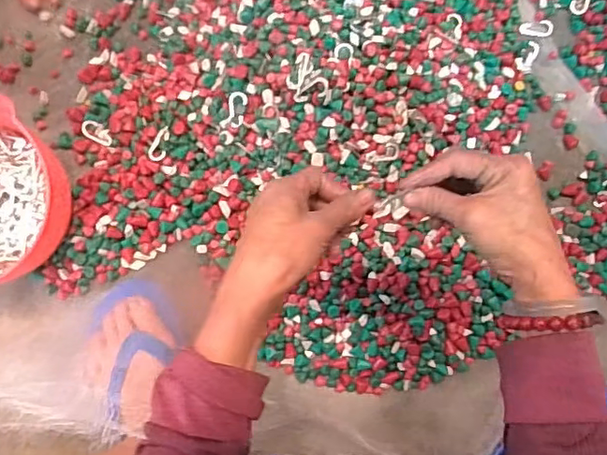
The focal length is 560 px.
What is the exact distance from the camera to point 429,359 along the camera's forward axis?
0.592 meters

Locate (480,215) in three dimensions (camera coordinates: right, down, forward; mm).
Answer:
(118, -7, 371)

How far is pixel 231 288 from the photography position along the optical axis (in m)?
0.344

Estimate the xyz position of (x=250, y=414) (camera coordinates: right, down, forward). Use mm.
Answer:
(-34, 122, 355)

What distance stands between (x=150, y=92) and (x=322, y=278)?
10.96 inches

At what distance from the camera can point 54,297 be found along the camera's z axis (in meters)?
0.609

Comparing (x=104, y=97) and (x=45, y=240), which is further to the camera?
(x=104, y=97)

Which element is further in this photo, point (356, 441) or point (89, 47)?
point (89, 47)

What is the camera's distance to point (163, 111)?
0.620m

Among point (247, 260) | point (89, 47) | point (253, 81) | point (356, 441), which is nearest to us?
point (247, 260)

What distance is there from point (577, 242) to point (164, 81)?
0.492 m

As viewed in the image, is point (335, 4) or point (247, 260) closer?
point (247, 260)

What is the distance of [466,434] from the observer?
58.7 cm

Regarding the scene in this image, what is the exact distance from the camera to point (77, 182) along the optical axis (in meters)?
0.627

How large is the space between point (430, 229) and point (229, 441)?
1.145 ft

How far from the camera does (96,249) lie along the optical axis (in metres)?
0.611

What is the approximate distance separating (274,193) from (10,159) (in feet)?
1.219

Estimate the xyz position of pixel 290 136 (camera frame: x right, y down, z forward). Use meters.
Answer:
(-0.013, -0.095, 0.596)

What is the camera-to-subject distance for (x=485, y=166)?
1.236 ft

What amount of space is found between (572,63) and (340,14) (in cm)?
27.8

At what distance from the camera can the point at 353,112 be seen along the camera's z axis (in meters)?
0.586

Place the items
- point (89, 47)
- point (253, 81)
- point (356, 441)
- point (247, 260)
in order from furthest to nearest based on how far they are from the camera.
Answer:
point (89, 47), point (253, 81), point (356, 441), point (247, 260)

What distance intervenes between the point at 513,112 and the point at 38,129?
1.769 ft
